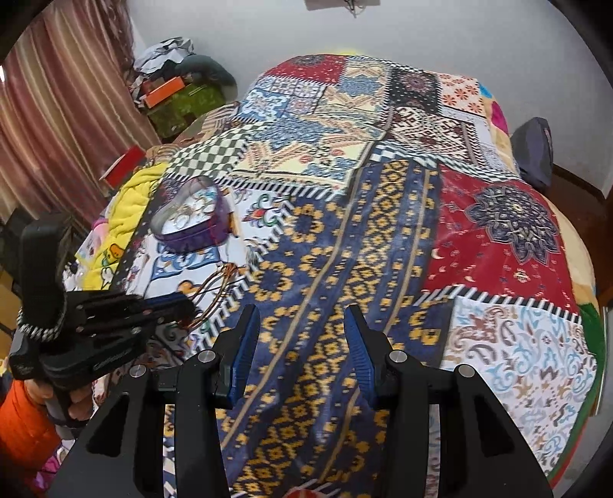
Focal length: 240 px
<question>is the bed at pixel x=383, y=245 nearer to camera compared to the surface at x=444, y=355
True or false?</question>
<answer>False.</answer>
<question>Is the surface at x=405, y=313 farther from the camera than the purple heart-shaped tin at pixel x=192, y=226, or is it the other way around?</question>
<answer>purple heart-shaped tin at pixel x=192, y=226</answer>
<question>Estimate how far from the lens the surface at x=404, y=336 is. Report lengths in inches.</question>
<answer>5.6</answer>
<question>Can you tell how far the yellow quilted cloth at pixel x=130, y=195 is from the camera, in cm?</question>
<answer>48.8</answer>
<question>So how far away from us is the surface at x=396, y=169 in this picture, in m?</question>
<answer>0.224</answer>
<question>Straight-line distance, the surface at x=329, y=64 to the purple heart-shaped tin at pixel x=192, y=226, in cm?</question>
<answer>67.9</answer>
